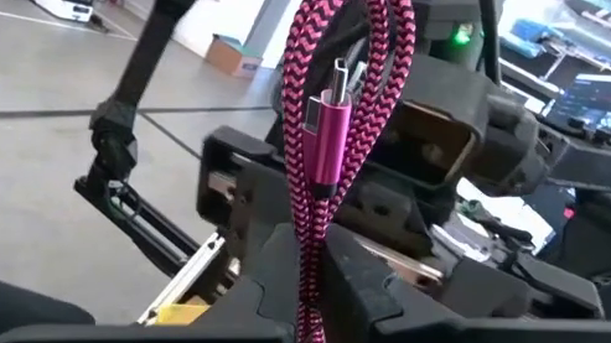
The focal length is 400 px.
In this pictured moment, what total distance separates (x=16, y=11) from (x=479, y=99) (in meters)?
4.352

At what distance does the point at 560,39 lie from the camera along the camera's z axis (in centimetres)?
439.3

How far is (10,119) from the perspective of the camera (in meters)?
2.021

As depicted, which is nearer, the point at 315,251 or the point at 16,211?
the point at 315,251

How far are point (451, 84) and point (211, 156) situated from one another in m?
0.115

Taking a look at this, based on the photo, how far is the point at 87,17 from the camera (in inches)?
155.70

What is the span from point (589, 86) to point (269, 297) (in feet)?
4.146

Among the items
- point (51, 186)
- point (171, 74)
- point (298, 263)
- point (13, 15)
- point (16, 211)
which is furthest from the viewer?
point (171, 74)

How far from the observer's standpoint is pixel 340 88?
89 mm

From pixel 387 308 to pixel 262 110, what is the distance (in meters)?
4.804

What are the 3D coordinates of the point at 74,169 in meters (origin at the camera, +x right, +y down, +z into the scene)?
(-1.199, -0.012, 1.970)

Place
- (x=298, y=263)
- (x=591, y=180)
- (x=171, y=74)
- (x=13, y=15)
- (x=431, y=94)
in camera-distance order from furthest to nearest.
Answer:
(x=171, y=74) > (x=13, y=15) > (x=591, y=180) > (x=431, y=94) > (x=298, y=263)

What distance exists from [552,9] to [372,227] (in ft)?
16.862

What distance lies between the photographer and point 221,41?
516.8 centimetres

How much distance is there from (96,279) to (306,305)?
164.9 centimetres

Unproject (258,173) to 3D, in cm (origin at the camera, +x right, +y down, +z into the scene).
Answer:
(-2.3, 0.1, 18.7)

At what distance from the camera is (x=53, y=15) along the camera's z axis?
3730 millimetres

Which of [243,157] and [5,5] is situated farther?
[5,5]

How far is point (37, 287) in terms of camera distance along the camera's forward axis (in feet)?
4.317

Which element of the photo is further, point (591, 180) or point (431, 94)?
point (591, 180)

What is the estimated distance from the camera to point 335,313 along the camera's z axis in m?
0.082

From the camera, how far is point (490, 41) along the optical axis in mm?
218

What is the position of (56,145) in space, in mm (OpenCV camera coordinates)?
(-1356, -141, 2051)
